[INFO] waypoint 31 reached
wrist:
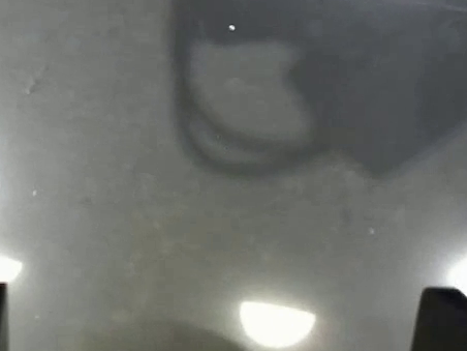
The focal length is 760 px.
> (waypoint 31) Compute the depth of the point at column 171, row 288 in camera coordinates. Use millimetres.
475 millimeters
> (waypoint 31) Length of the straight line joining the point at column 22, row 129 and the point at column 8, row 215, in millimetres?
54 millimeters
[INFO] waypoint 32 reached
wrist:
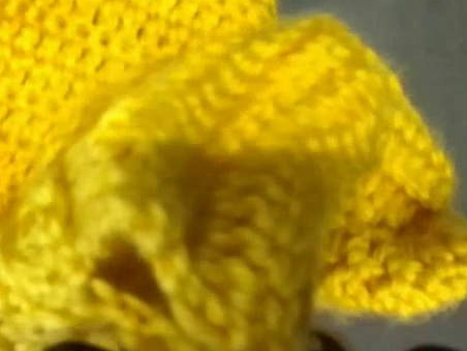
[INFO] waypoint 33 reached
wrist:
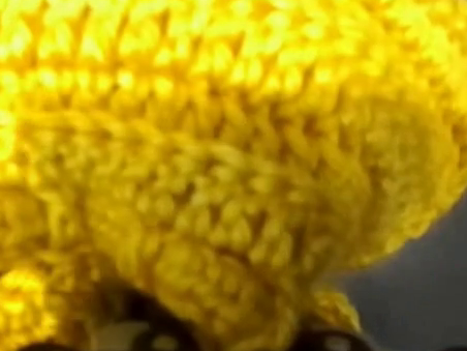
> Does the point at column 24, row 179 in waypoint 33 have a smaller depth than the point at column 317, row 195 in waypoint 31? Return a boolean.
true
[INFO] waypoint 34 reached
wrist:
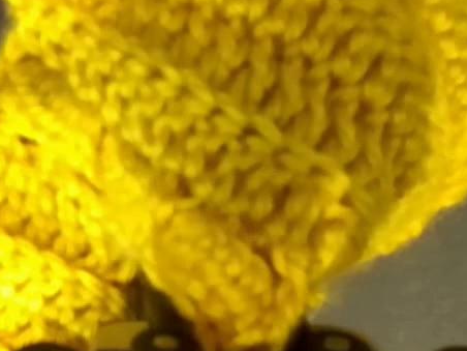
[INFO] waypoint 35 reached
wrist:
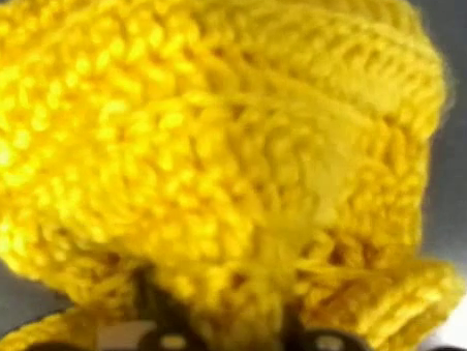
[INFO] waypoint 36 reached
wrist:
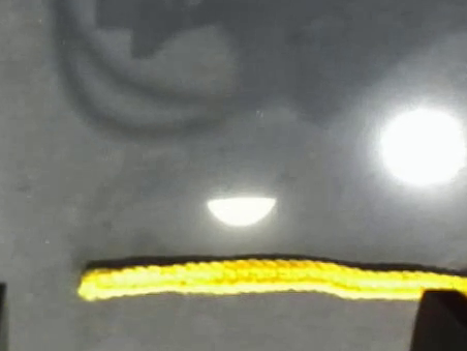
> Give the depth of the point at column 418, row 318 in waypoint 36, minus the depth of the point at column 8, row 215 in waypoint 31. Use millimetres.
-278 millimeters
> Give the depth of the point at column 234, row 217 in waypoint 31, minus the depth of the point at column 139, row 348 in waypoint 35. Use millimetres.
348 millimeters
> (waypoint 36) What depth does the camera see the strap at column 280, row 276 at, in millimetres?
341 millimeters
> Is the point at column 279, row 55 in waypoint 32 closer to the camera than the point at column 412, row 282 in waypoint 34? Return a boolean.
true
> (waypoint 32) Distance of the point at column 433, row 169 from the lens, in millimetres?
175 millimeters
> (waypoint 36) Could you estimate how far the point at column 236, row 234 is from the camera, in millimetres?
334 millimeters
